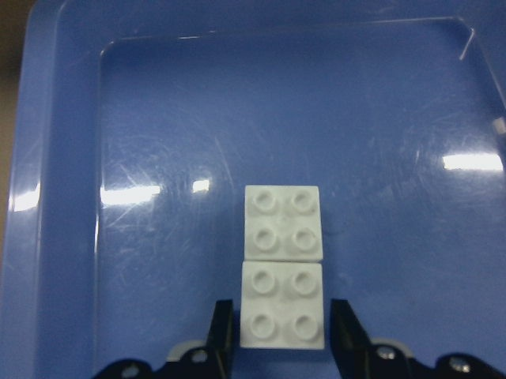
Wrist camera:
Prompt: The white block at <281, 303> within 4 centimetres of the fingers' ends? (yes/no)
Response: Yes.

